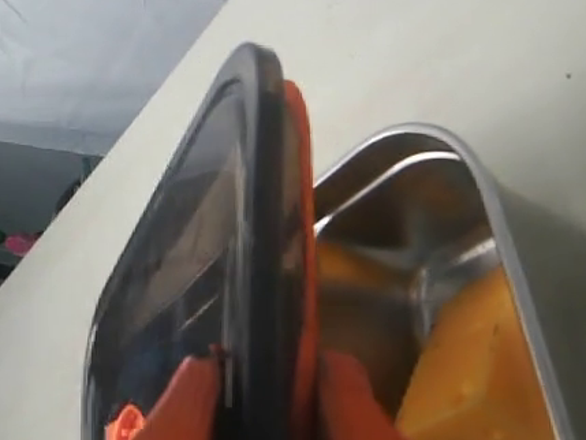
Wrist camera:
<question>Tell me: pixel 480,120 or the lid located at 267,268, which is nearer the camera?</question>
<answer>lid located at 267,268</answer>
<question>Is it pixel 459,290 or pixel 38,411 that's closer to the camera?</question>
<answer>pixel 459,290</answer>
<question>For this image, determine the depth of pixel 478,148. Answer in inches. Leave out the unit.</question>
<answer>9.4</answer>
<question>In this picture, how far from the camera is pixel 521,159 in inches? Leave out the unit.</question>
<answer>8.8</answer>
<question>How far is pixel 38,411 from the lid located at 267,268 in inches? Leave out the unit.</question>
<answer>21.1</answer>
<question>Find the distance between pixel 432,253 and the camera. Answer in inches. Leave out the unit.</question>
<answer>9.1</answer>
